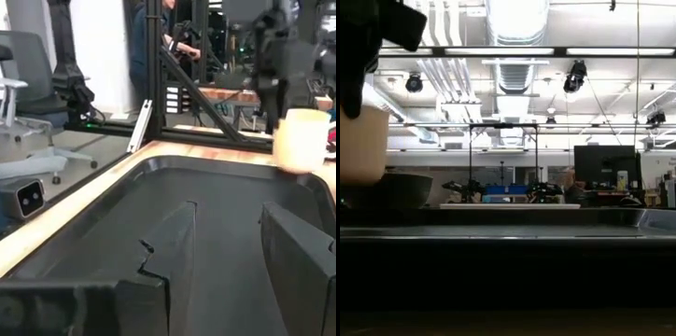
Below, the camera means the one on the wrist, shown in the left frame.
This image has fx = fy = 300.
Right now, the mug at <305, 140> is 42 cm from the gripper tips.
